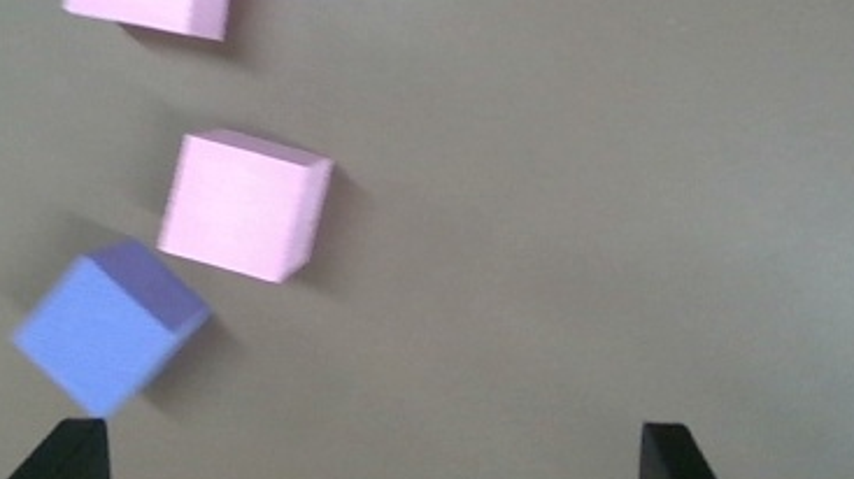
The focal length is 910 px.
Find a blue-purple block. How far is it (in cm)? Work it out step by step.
Pixel: (122, 315)
Endpoints: (56, 380), (163, 267)
Size in the image = sqrt((163 - 56)**2 + (380 - 267)**2) = 156 px
Real size ~ 7.7 cm
Distance from the camera = focal length * real size / size in the image = 910 * 7.7 / 156 = 44.9 cm
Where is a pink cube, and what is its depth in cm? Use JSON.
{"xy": [245, 194], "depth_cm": 44.2}
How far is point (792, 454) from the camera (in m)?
0.489
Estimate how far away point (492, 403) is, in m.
0.499
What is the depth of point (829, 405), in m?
0.486
